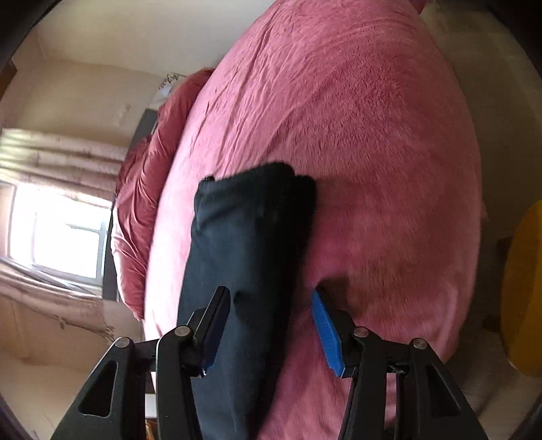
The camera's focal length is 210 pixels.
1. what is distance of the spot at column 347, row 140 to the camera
13.0 cm.
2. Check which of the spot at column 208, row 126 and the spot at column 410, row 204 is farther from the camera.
The spot at column 208, row 126.
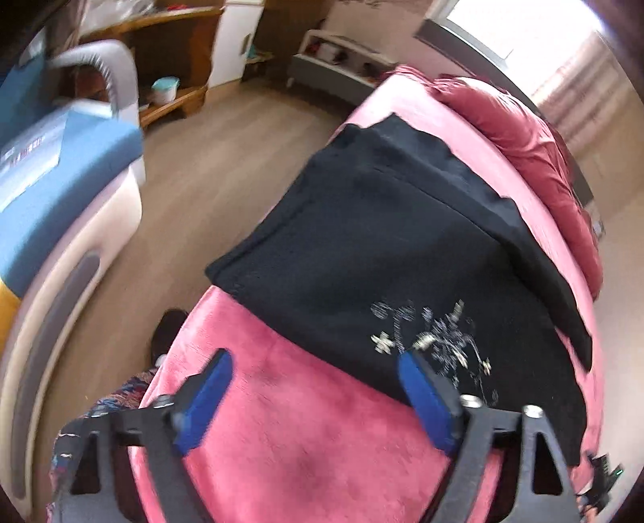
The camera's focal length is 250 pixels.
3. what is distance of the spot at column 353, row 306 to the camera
15.0 cm.
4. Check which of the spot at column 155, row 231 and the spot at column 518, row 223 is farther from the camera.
The spot at column 155, row 231.
